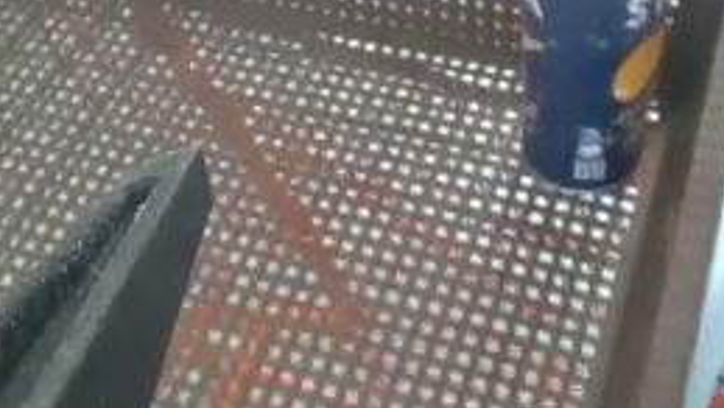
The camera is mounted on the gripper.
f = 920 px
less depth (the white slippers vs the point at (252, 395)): not in this picture
basket visible: yes
